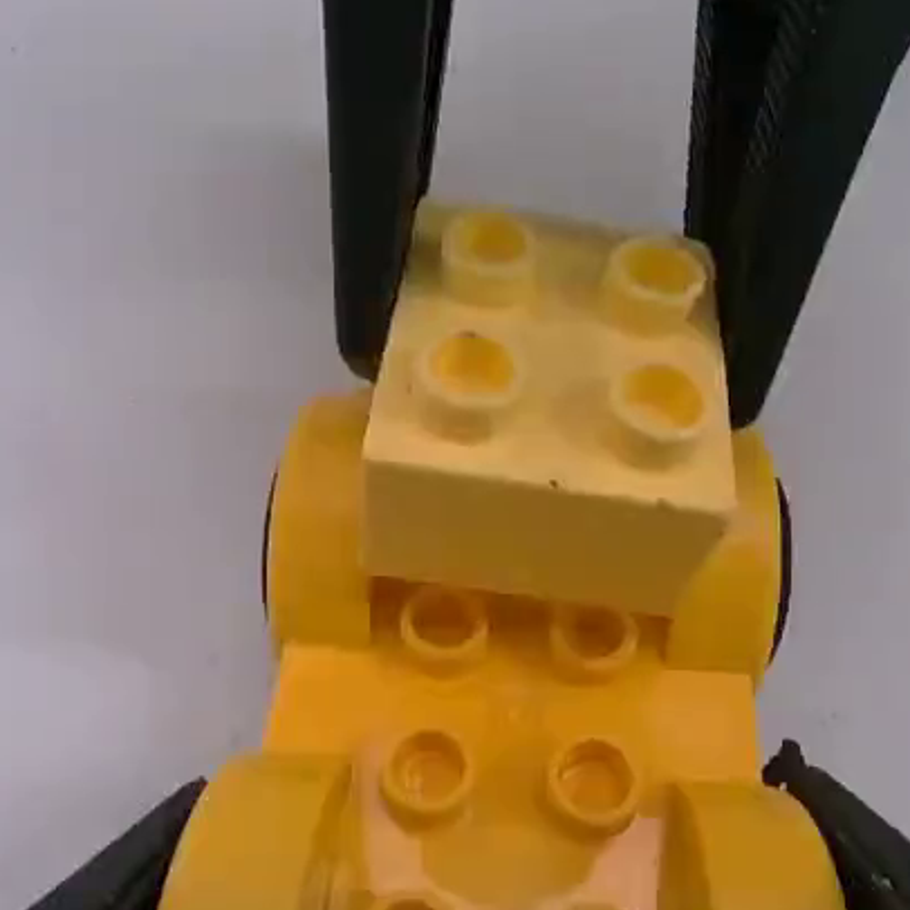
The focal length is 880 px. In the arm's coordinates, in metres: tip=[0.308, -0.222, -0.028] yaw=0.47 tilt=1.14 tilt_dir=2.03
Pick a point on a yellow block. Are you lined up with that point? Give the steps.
Yellow block: pixel (550, 438)
Where the gripper would land if lowered vertically: (501, 821)
Offset right in the image ≈ 0.005 m
Offset up in the image ≈ 0.020 m
Image right, in the arm's axes = (cos(yaw), sin(yaw)) = (cos(0.47), sin(0.47)) = (0.892, 0.453)
Image up, in the arm's axes = (-sin(yaw), cos(yaw)) = (-0.453, 0.892)
Move = offset right * image right + offset up * image up = 0.005 * (0.892, 0.453) + 0.020 * (-0.453, 0.892) = (-0.005, 0.020) m
Target = tip + move = (0.308, -0.222) + (-0.005, 0.020) = (0.303, -0.202) m
Length of the move = sqrt((-0.005)^2 + 0.020^2) = 0.021 m
Lined up (within 0.02 m)? 0.021 >= 0.02, so no
